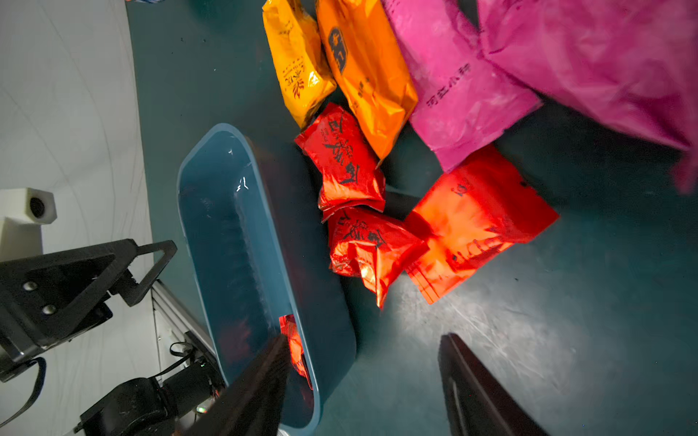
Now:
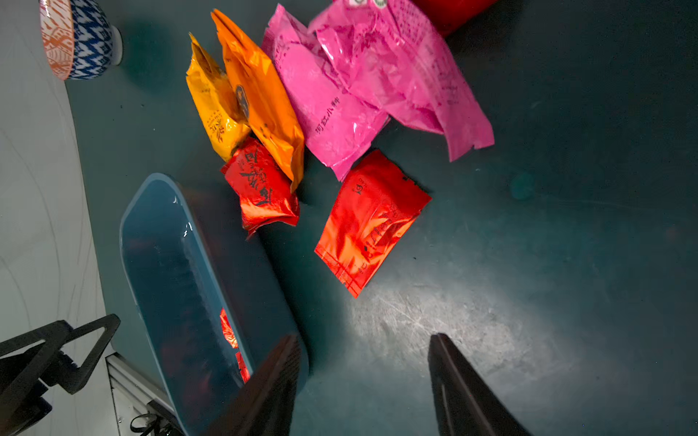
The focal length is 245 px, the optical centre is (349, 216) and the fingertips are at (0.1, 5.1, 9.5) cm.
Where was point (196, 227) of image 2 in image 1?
[265, 194]
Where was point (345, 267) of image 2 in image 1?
[421, 269]
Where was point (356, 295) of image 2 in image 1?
[430, 302]
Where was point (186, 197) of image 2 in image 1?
[258, 158]
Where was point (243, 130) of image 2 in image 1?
[325, 89]
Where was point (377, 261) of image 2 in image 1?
[466, 274]
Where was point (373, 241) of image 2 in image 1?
[468, 253]
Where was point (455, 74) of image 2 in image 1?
out of view
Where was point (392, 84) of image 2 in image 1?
[588, 57]
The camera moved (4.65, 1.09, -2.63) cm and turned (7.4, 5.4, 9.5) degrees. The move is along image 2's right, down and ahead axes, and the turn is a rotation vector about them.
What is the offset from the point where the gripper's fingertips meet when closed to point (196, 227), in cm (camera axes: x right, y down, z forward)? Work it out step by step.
Match in image 1: (265, 194)
Lens distortion: small
With the camera's turn undone = (265, 194) rotated by (-7.4, -5.4, -9.5) degrees = (238, 242)
Parallax in x = 238 - 196 = 42 px
Pixels from centre = 238 - 349 = -111 px
Depth = (focal length * move right - pixels from centre * move ahead) / parallax = (245 * 4.65 - (-111) * (-2.63)) / 42 = (1139.25 - 291.93) / 42 = 847.32 / 42 = 20.2 cm
Right of the camera = (x - centre x) * depth / focal length = (196 - 349) * 20.2 / 245 = -12.6 cm
Down from the camera = (y - centre y) * depth / focal length = (227 - 216) * 20.2 / 245 = 0.9 cm
Offset = (right, down, depth) - fingertips = (-12.6, 0.9, 20.2) - (0.1, 5.1, 9.5) = (-12.7, -4.2, 10.7) cm
Would closing now pinch that exact spot? no
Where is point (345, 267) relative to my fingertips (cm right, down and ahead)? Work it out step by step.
Match in image 1: (421, 269)
Lens distortion: small
With the camera's turn undone = (421, 269) rotated by (-7.4, -5.4, -9.5) degrees = (409, 290)
Parallax in x = 409 - 345 = 64 px
Pixels from centre = 409 - 349 = 60 px
Depth = (focal length * move right - pixels from centre * move ahead) / parallax = (245 * 4.65 - 60 * (-2.63)) / 64 = (1139.25 - (-157.8)) / 64 = 1297.05 / 64 = 20.3 cm
Right of the camera ≈ -0.4 cm
Down from the camera ≈ 4.0 cm
Offset = (right, down, depth) - fingertips = (-0.4, 4.0, 20.3) - (0.1, 5.1, 9.5) = (-0.5, -1.1, 10.8) cm
Would closing now pinch that exact spot? no
